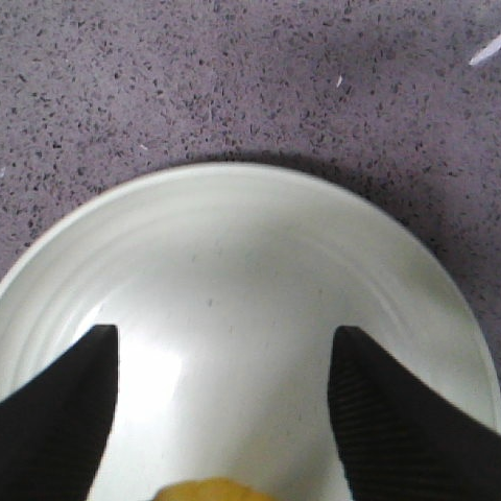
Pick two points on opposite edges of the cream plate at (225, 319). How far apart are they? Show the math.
Real span ≈ 12.1 cm
Endpoints: (225, 163), (225, 475)
Span in the image = 475 − 163 = 312 px
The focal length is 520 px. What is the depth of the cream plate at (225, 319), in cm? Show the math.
Distance = focal length × real span ÷ span in the image = 520 × 12.1 ÷ 312 = 20.2 cm
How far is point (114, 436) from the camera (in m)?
0.20
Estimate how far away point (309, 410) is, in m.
0.20
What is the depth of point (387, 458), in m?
0.09
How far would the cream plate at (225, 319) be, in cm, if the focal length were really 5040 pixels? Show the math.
Distance = focal length × real span ÷ span in the image = 5040 × 12.1 ÷ 312 = 195.5 cm
